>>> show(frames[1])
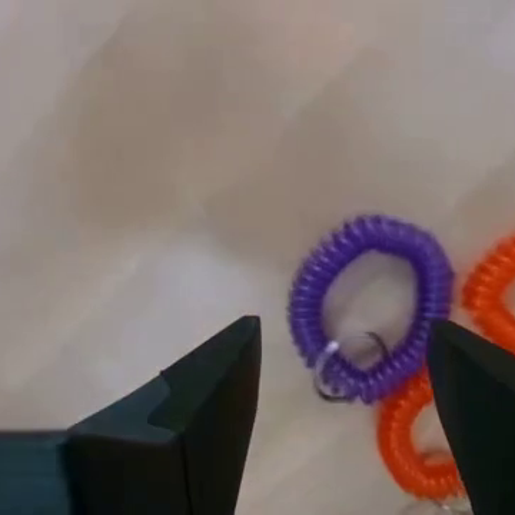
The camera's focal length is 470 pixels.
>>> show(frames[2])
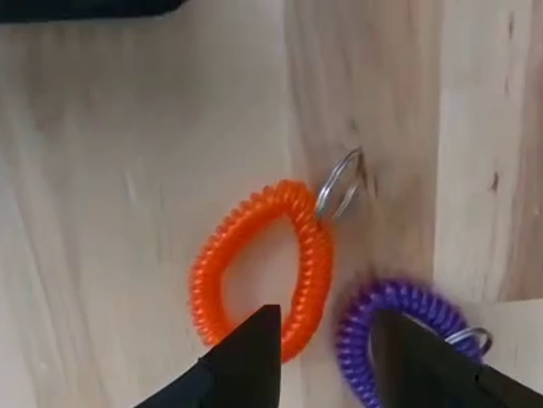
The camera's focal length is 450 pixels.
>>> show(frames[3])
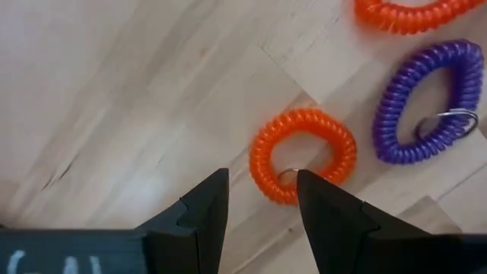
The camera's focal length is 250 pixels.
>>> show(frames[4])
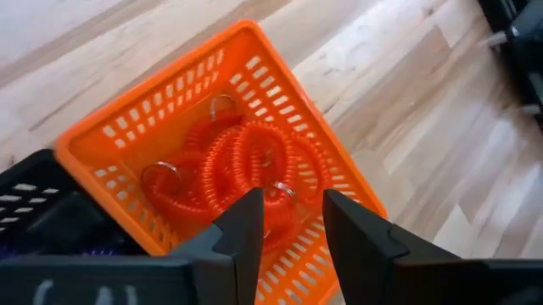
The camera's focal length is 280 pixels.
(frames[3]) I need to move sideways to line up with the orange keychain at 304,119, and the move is 1.9 cm to the right.
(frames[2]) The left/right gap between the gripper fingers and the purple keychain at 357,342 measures 1.0 cm to the right.
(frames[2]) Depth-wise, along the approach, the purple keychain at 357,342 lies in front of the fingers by 2.7 cm.
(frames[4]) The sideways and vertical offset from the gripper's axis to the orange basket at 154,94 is 6.9 cm to the left and 3.8 cm up.
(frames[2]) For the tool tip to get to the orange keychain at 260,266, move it 2.1 cm to the left, 0.3 cm up and 3.4 cm forward.
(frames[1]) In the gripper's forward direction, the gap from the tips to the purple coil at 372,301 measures 3.3 cm.
